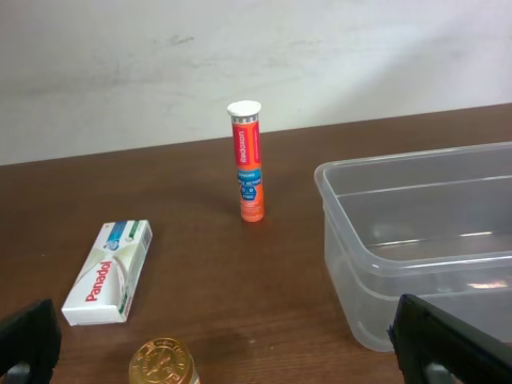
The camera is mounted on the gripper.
[INFO] forward distance from the jaw tips along the gripper's pointing direction to the white Panadol box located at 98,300 (centimetres): 15.3
[INFO] TCP approach offset of the container located at 447,218 (centimetres): 22.5
[INFO] range to the gold-lidded jar from gripper tips (centimetres): 14.1
[INFO] the white cap fingertip range (centimetres): 27.3
